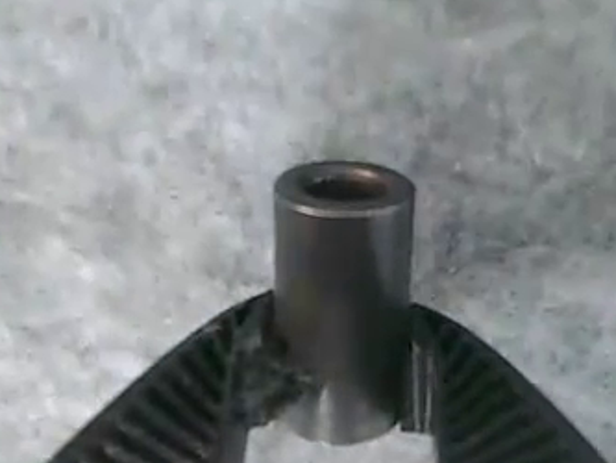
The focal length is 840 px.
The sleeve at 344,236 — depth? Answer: About 0.105 m
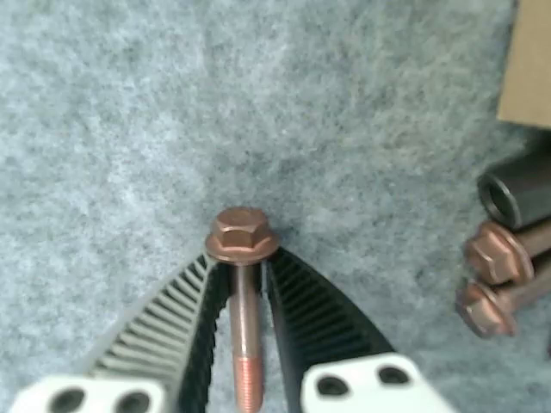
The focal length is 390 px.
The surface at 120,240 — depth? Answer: About 0.134 m
